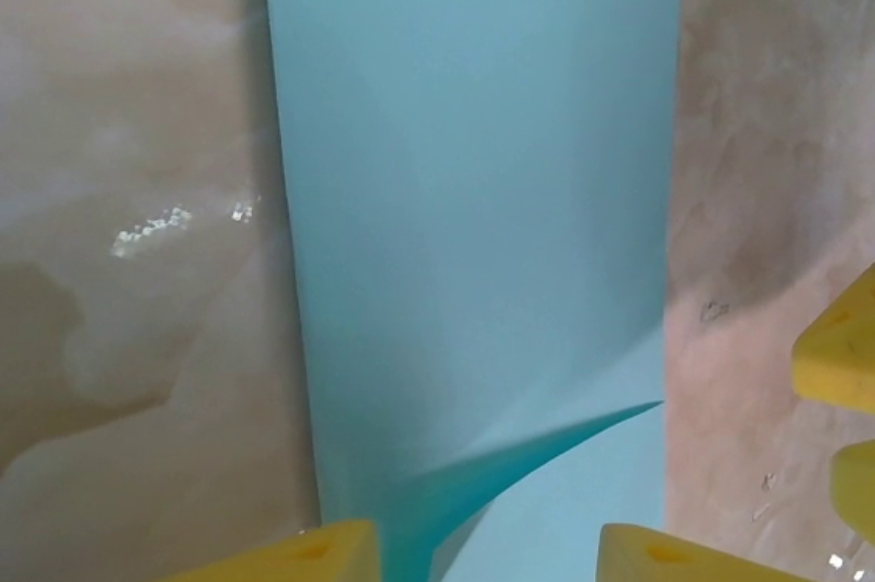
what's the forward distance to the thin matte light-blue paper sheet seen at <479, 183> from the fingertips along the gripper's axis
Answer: approx. 0.047 metres
